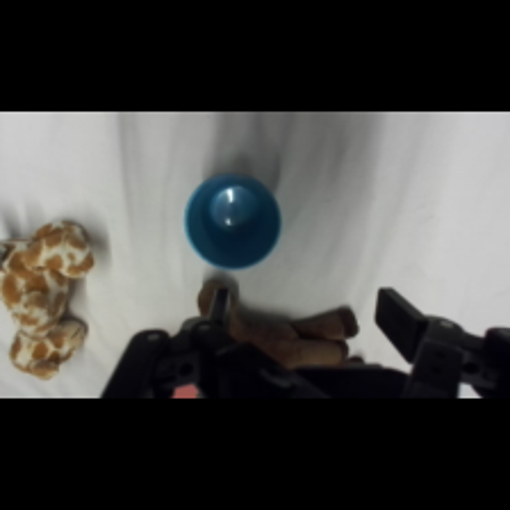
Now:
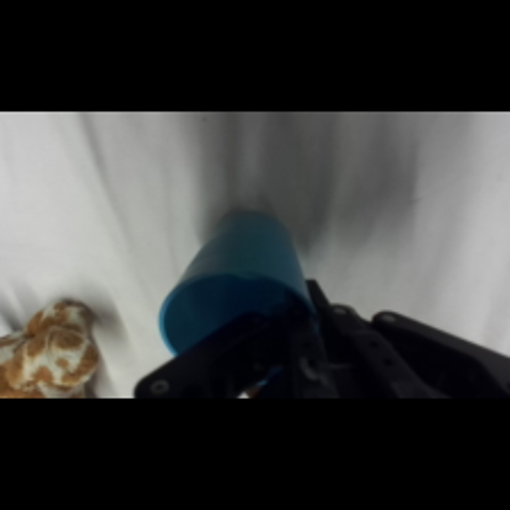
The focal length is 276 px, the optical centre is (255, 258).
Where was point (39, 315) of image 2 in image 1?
[48, 226]
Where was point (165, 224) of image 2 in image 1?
[164, 179]
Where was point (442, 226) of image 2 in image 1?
[341, 218]
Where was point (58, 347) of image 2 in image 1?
[70, 244]
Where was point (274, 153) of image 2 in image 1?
[248, 149]
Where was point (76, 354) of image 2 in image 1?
[81, 253]
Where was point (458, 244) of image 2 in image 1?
[348, 232]
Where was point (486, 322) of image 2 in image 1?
[359, 287]
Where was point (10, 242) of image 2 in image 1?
[35, 166]
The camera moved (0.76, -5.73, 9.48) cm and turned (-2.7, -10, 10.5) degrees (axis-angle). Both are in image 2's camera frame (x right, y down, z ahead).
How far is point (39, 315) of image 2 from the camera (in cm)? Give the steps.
In image 1: (48, 226)
Lens distortion: small
With the camera's turn undone = (48, 226) rotated by (2.7, 10, -10.5) degrees = (111, 247)
Parallax in x = 111 - 39 = 72 px
Pixels from centre = 111 - 255 = -144 px
Depth = (focal length * move right - pixels from centre * move ahead) / parallax = (276 * 0.76 - (-144) * 9.48) / 72 = (209.76 - (-1365.12)) / 72 = 1574.88 / 72 = 21.9 cm
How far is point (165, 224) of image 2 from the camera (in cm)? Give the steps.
In image 1: (164, 179)
Lens distortion: small
With the camera's turn undone = (164, 179) rotated by (2.7, 10, -10.5) degrees = (201, 182)
Parallax in y = 182 - 224 = -42 px
Pixels from centre = 182 - 258 = -76 px
Depth = (focal length * move down - pixels from centre * move ahead) / parallax = (276 * (-5.73) - (-76) * 9.48) / (-42) = (-1581.48 - (-720.48)) / (-42) = -861 / (-42) = 20.5 cm
